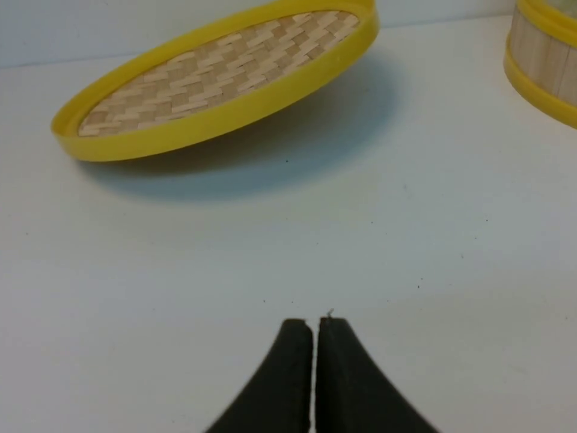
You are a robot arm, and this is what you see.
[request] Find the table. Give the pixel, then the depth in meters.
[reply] (x=204, y=277), 0.320 meters
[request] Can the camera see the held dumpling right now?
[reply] No.
